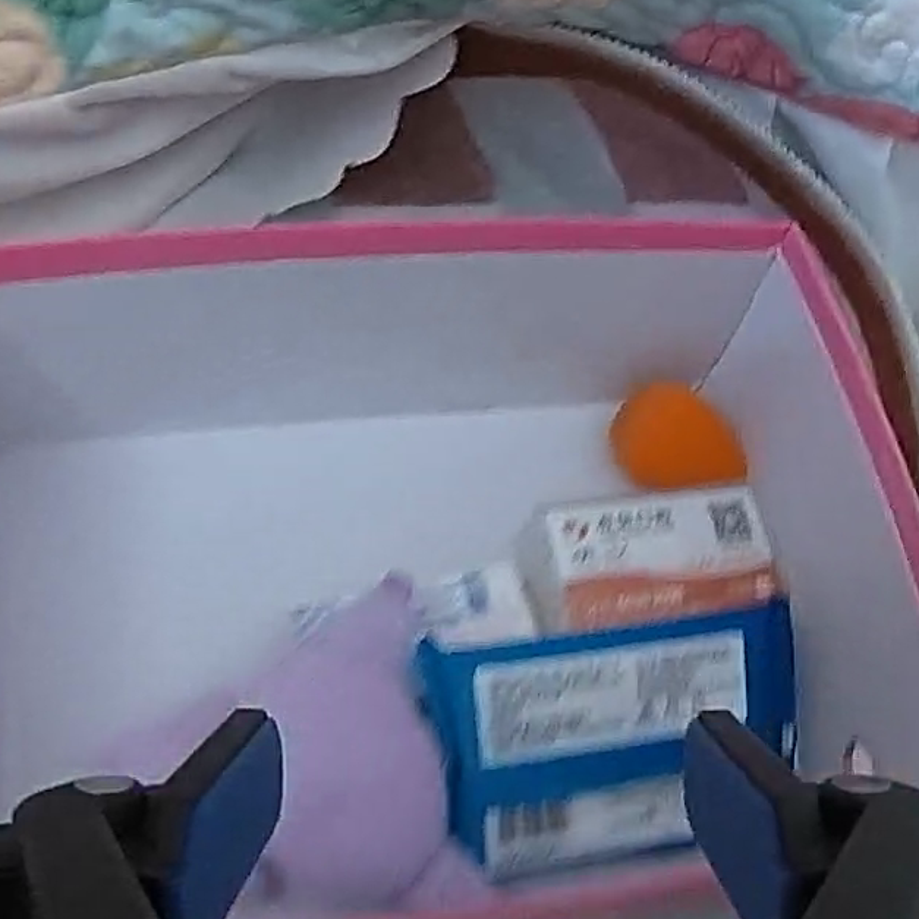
width (the orange teardrop sponge) - 47 mm
depth of the orange teardrop sponge - 398 mm
distance from camera to the pink-rimmed white cardboard box - 397 mm
